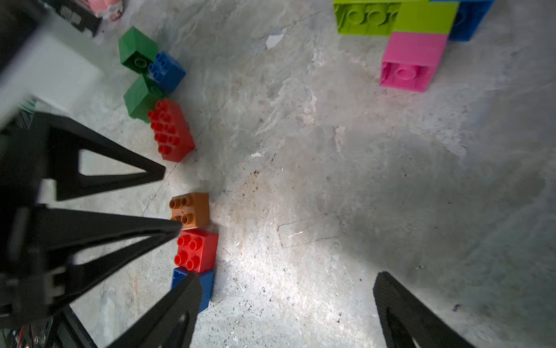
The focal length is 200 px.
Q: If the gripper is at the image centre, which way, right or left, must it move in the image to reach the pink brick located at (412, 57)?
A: right
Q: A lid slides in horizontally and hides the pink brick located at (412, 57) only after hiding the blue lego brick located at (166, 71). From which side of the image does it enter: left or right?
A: left
